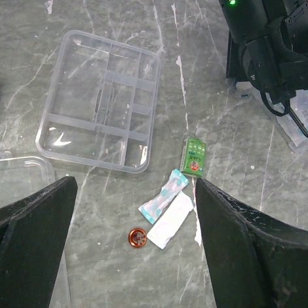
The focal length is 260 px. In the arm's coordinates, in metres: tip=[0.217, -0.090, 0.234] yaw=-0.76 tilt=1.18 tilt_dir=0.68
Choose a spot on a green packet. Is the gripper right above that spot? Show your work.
Green packet: pixel (196, 156)
Where the gripper would land: (100, 211)
Offset right in the image ≈ 0.139 m
Offset up in the image ≈ 0.085 m
Image right, in the arm's axes = (cos(yaw), sin(yaw)) = (cos(-0.76), sin(-0.76)) = (0.725, -0.689)
Image up, in the arm's axes = (-sin(yaw), cos(yaw)) = (0.689, 0.725)
Move = offset right × image right + offset up × image up = 0.139 × (0.725, -0.689) + 0.085 × (0.689, 0.725) = (0.159, -0.034) m
Goal = tip + move = (0.217, -0.090) + (0.159, -0.034) = (0.376, -0.124) m
Distance to move = √(0.159² + (-0.034)²) = 0.163 m
Lined up (within 0.02 m)? 0.163 ≥ 0.02, so no
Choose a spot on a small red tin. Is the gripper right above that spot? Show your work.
Small red tin: pixel (138, 237)
Where the gripper would land: (100, 211)
Offset right in the image ≈ 0.053 m
Offset up in the image ≈ -0.035 m
Image right, in the arm's axes = (cos(yaw), sin(yaw)) = (cos(-0.76), sin(-0.76)) = (0.725, -0.689)
Image up, in the arm's axes = (-sin(yaw), cos(yaw)) = (0.689, 0.725)
Move = offset right × image right + offset up × image up = 0.053 × (0.725, -0.689) + (-0.035) × (0.689, 0.725) = (0.014, -0.062) m
Goal = tip + move = (0.217, -0.090) + (0.014, -0.062) = (0.231, -0.152) m
Distance to move = √(0.014² + (-0.062)²) = 0.064 m
Lined up (within 0.02 m)? 0.064 ≥ 0.02, so no
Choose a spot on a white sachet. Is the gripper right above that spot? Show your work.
White sachet: pixel (171, 219)
Where the gripper would land: (100, 211)
Offset right in the image ≈ 0.103 m
Offset up in the image ≈ -0.010 m
Image right, in the arm's axes = (cos(yaw), sin(yaw)) = (cos(-0.76), sin(-0.76)) = (0.725, -0.689)
Image up, in the arm's axes = (-sin(yaw), cos(yaw)) = (0.689, 0.725)
Move = offset right × image right + offset up × image up = 0.103 × (0.725, -0.689) + (-0.010) × (0.689, 0.725) = (0.068, -0.078) m
Goal = tip + move = (0.217, -0.090) + (0.068, -0.078) = (0.285, -0.168) m
Distance to move = √(0.068² + (-0.078)²) = 0.103 m
Lined up (within 0.02 m)? 0.103 ≥ 0.02, so no
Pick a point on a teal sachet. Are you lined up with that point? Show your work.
Teal sachet: pixel (164, 195)
Where the gripper would land: (100, 211)
Offset right in the image ≈ 0.091 m
Offset up in the image ≈ 0.025 m
Image right, in the arm's axes = (cos(yaw), sin(yaw)) = (cos(-0.76), sin(-0.76)) = (0.725, -0.689)
Image up, in the arm's axes = (-sin(yaw), cos(yaw)) = (0.689, 0.725)
Move = offset right × image right + offset up × image up = 0.091 × (0.725, -0.689) + 0.025 × (0.689, 0.725) = (0.083, -0.045) m
Goal = tip + move = (0.217, -0.090) + (0.083, -0.045) = (0.300, -0.135) m
Distance to move = √(0.083² + (-0.045)²) = 0.094 m
Lined up (within 0.02 m)? 0.094 ≥ 0.02, so no
